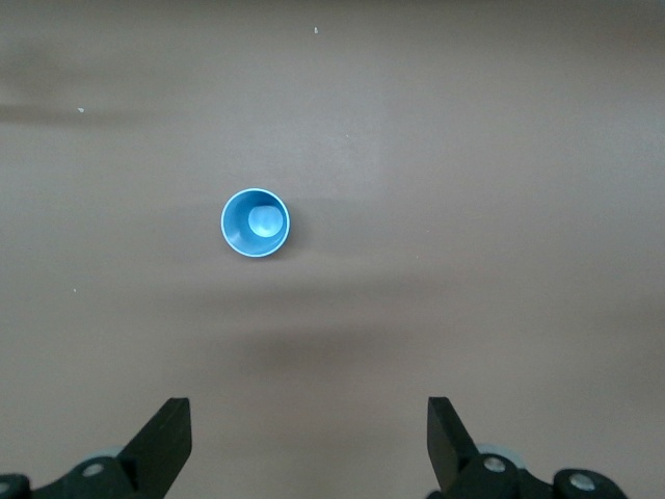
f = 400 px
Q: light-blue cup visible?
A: Yep.
